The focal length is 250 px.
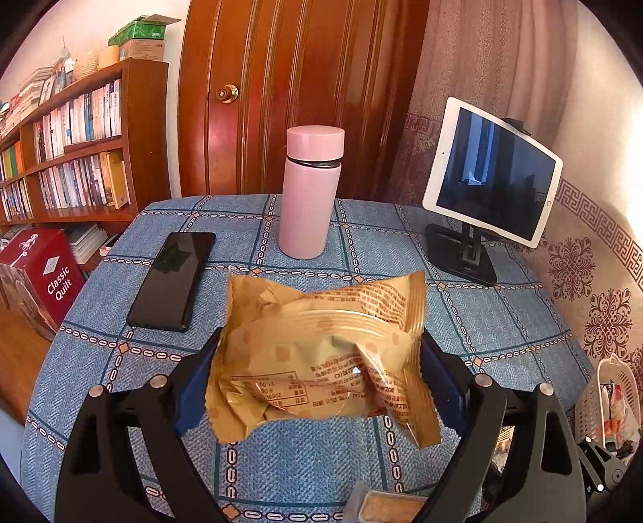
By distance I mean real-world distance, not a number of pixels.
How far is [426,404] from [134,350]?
242 mm

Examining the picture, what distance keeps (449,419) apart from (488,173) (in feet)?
1.097

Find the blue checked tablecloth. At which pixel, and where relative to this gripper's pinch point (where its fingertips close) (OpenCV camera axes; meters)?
(502, 322), offset (0.261, 0.048, 0.142)

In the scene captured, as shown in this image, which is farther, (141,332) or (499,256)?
(499,256)

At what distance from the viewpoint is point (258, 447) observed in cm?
14.2

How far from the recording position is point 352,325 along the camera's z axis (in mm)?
83

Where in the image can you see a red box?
(44, 270)

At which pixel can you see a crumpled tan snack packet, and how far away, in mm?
(322, 354), 79 mm

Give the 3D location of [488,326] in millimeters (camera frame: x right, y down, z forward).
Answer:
(225, 83, 266)

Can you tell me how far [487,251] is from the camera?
421mm

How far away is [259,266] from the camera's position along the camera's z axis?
29.8 cm

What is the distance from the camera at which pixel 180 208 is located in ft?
1.233

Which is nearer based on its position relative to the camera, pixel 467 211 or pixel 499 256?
pixel 467 211

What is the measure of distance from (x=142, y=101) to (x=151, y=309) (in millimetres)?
716

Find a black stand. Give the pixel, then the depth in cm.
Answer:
(472, 253), 35.2 cm

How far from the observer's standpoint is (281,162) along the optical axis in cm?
83.3

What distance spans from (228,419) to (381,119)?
0.900 meters

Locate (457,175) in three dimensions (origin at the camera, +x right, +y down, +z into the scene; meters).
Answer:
(0.188, -0.120, 0.284)

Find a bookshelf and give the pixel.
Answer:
[80, 141]

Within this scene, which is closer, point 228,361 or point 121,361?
point 228,361

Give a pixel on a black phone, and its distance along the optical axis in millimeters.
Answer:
(173, 280), 248 millimeters

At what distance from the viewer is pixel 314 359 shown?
7.9 cm

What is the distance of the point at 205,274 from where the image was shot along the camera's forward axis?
274 mm
